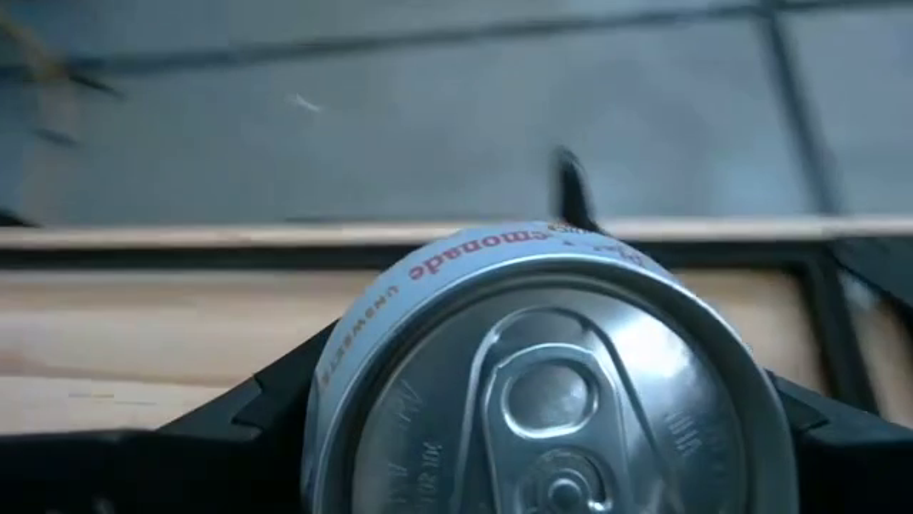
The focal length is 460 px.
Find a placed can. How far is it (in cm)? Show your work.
Pixel: (539, 386)
Edge pixels: (317, 368), (761, 368)
Span in the image = 761 - 317 = 444 px
Physical span ≈ 6.3 cm
Distance = focal length × physical span / span in the image = 460 × 6.3 / 444 = 6.5 cm
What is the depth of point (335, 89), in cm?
173.2
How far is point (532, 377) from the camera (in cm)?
6.5
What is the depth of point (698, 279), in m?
0.332
